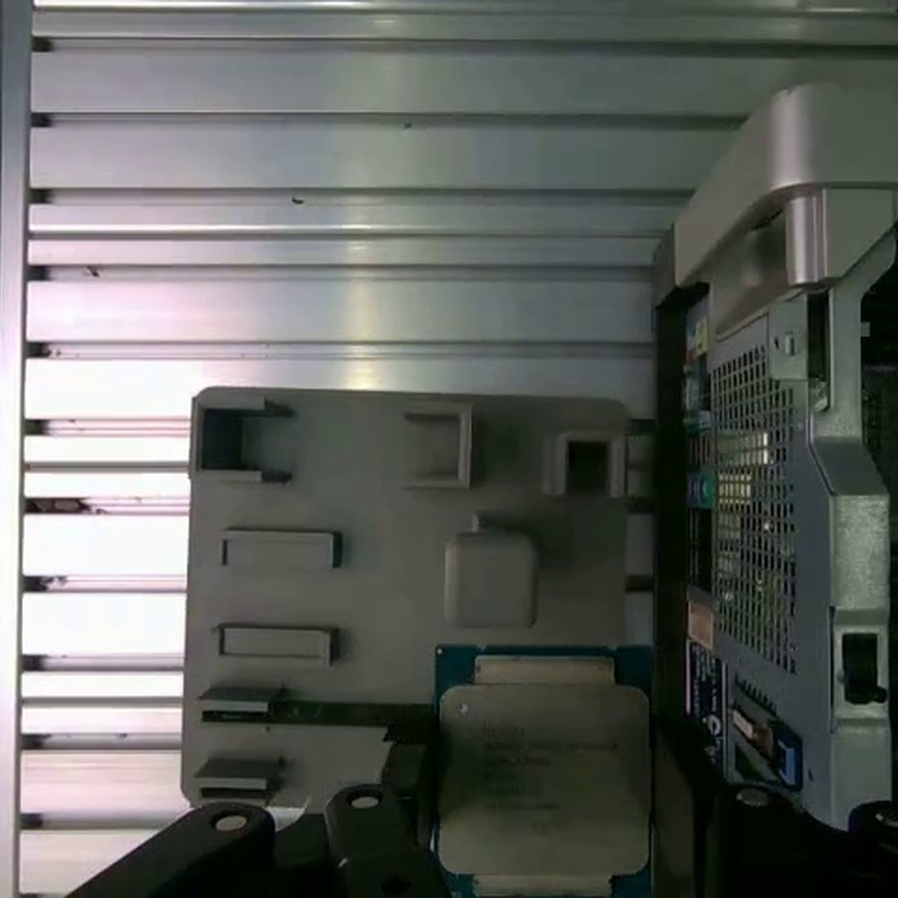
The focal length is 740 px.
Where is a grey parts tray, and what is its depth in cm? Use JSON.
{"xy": [375, 528], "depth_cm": 36.8}
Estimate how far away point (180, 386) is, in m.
0.38
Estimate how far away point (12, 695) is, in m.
0.37
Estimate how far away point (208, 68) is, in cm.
37.9
